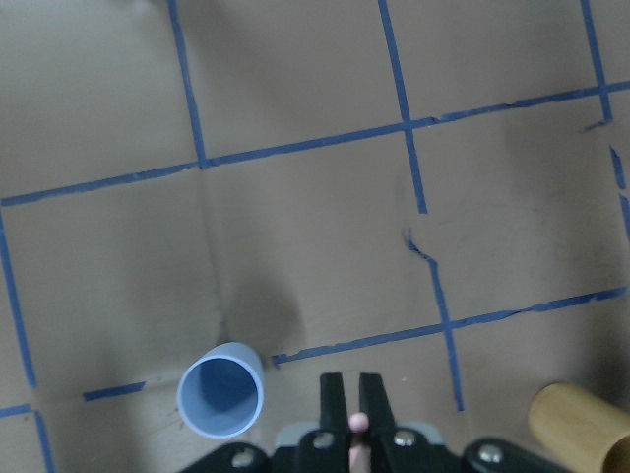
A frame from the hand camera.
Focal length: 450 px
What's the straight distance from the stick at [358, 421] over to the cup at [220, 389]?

Somewhere around 41.2 cm.

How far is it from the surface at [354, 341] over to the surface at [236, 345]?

Just about 13.5 cm.

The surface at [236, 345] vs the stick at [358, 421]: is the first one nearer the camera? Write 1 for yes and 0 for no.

0

